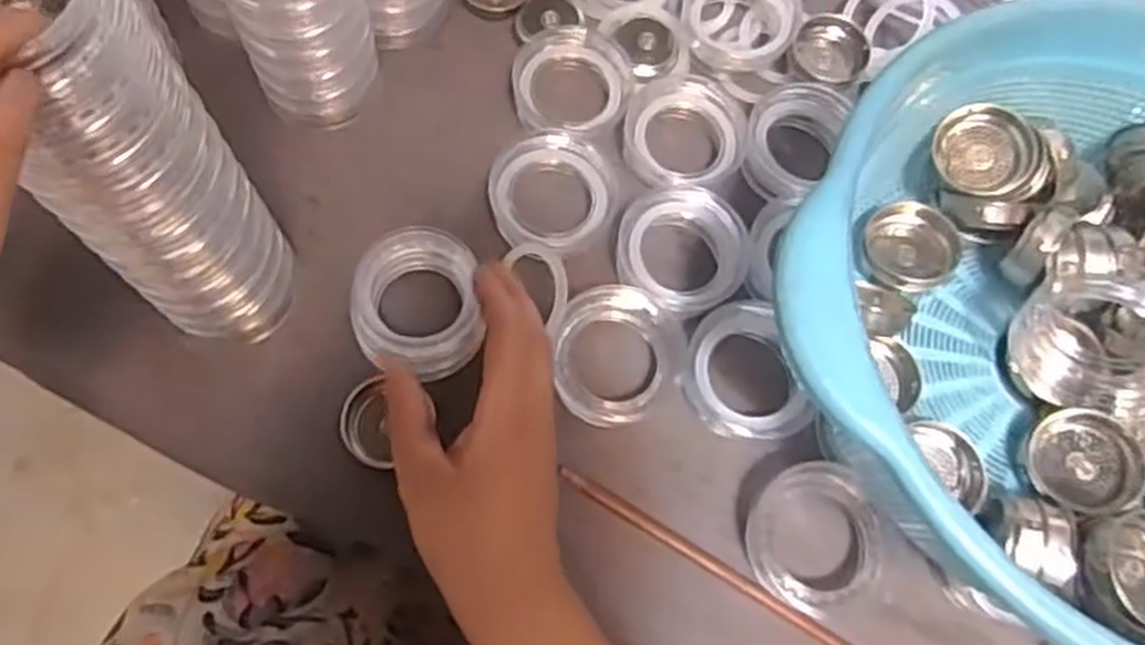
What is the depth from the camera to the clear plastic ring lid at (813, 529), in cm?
41.9
